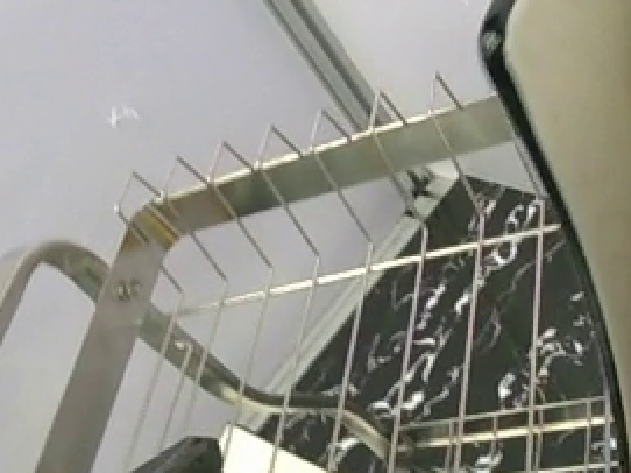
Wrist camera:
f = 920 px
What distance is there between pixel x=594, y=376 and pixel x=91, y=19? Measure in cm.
around 50.8 centimeters
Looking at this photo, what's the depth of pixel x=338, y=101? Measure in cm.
around 96.1 centimeters
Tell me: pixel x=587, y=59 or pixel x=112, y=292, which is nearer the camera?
pixel x=587, y=59
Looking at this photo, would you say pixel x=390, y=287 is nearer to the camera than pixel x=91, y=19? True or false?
false
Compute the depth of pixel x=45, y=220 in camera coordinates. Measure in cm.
around 81.8 centimeters
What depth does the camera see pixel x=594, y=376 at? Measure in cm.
around 72.2 centimeters
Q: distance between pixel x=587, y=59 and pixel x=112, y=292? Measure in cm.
around 37.3 centimeters
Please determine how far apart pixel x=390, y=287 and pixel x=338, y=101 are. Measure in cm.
around 19.9 centimeters
